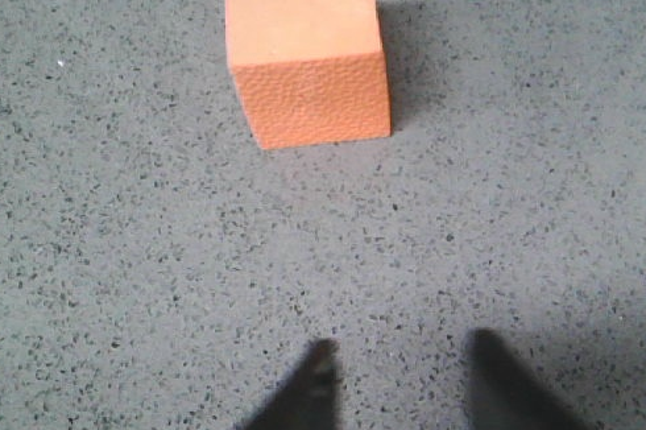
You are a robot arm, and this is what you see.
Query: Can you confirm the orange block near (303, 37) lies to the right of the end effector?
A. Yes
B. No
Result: B
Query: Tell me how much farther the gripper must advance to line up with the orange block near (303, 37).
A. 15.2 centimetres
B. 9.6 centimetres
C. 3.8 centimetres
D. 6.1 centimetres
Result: A
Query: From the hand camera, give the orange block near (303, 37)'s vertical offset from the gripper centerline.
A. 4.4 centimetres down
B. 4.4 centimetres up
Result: B
